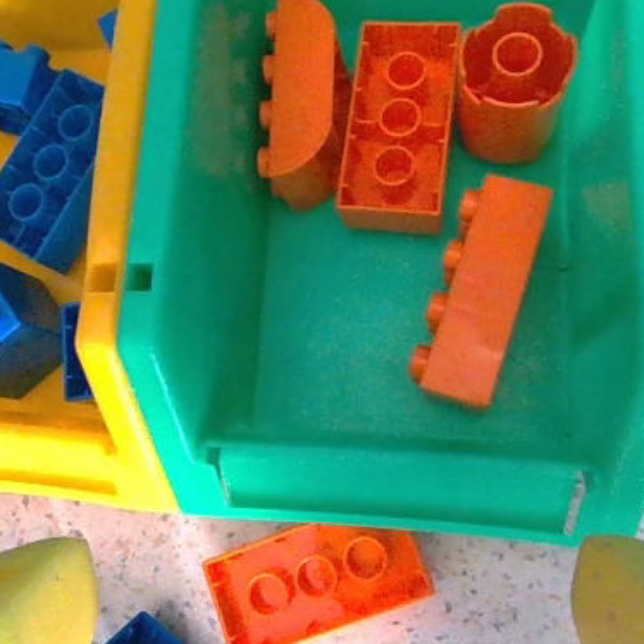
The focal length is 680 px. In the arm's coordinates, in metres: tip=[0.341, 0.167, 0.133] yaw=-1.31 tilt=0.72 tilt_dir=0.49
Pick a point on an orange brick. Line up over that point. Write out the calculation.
Orange brick: pixel (317, 589)
Going straight down, the gripper lands at: (397, 531)
Error right in the image ≈ -0.027 m
Error up in the image ≈ -0.019 m
Image right, in the arm's axes = (cos(yaw), sin(yaw)) = (cos(-1.31), sin(-1.31)) = (0.258, -0.966)
Image up, in the arm's axes = (-sin(yaw), cos(yaw)) = (0.966, 0.258)
Move = error right × image right + error up × image up = -0.027 × (0.258, -0.966) + (-0.019) × (0.966, 0.258) = (-0.025, 0.021) m
New position = tip + move = (0.341, 0.167) + (-0.025, 0.021) = (0.316, 0.188) m
Distance to move = √((-0.025)² + 0.021²) = 0.033 m
Lined up already (within 0.02 m)? 0.033 ≥ 0.02, so no
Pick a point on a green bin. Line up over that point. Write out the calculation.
Green bin: pixel (639, 245)
Going straight down, the gripper lands at: (397, 531)
Error right in the image ≈ 0.056 m
Error up in the image ≈ 0.059 m
Image right, in the arm's axes = (cos(yaw), sin(yaw)) = (cos(-1.31), sin(-1.31)) = (0.258, -0.966)
Image up, in the arm's axes = (-sin(yaw), cos(yaw)) = (0.966, 0.258)
Move = error right × image right + error up × image up = 0.056 × (0.258, -0.966) + 0.059 × (0.966, 0.258) = (0.071, -0.039) m
New position = tip + move = (0.341, 0.167) + (0.071, -0.039) = (0.412, 0.128) m
Distance to move = √(0.071² + (-0.039)²) = 0.081 m
Lined up already (within 0.02 m)? 0.081 ≥ 0.02, so no
